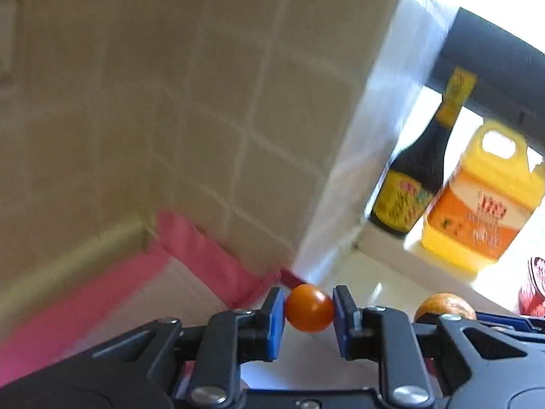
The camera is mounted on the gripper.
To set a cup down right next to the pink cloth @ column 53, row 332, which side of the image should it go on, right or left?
left
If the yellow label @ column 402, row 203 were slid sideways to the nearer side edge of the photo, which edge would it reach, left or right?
right
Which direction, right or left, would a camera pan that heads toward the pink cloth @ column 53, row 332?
left
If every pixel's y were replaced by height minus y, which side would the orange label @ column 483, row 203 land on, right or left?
right
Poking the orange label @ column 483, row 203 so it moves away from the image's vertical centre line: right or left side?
left
